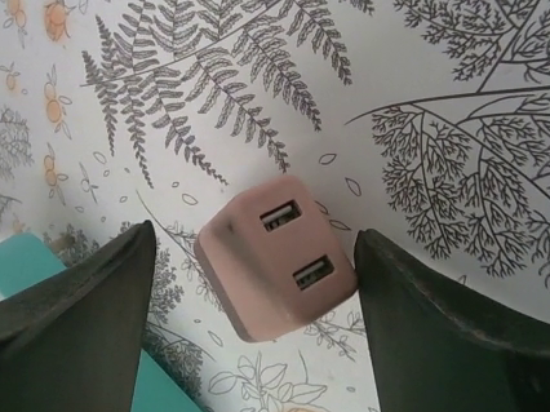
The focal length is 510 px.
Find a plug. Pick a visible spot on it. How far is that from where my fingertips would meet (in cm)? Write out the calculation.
Where the fingertips would meet: at (254, 239), depth ≈ 14.9 cm
Plug: at (271, 256), depth ≈ 14.2 cm
Forward = object depth − fingertip depth = 14.2 − 14.9 = -0.7 cm
Right of the fingertips ≈ 0.5 cm
Down from the fingertips ≈ 0.4 cm
Straight-line distance = √(forward² + right² + down²) = √((-0.7)² + 0.5² + 0.4²) = 0.9 cm
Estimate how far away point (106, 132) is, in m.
0.23
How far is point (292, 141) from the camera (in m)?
0.17
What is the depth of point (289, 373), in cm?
19.0
